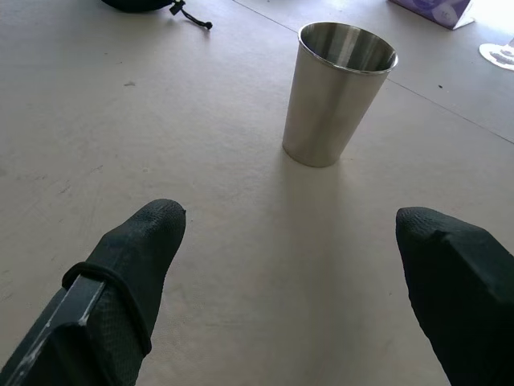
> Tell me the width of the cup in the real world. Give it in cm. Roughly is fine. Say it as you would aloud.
Five centimetres.
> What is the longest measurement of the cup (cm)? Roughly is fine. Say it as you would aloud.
Nine centimetres.
